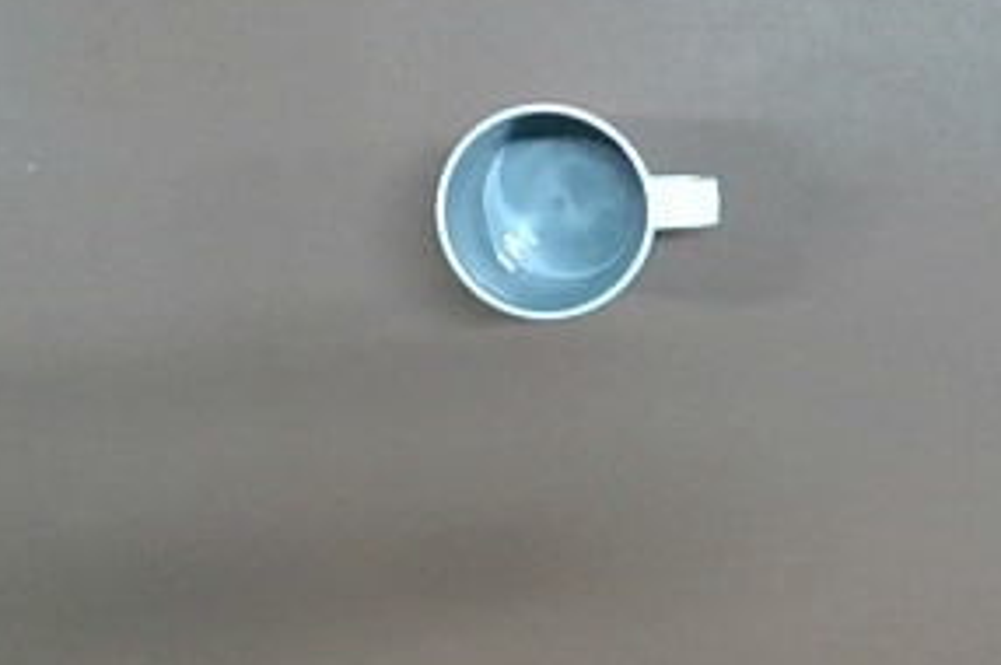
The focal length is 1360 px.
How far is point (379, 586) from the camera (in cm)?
64.6
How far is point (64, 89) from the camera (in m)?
0.60
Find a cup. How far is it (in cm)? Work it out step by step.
Position in the image: (554, 215)
Endpoints: (516, 315), (615, 130)
Span in pixels = sqrt((615 - 516)^2 + (315 - 130)^2) = 210 px
True span: about 9.3 cm
Distance from the camera = focal length * true span / span in pixels = 1360 * 9.3 / 210 = 60.2 cm
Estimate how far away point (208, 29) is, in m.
0.59
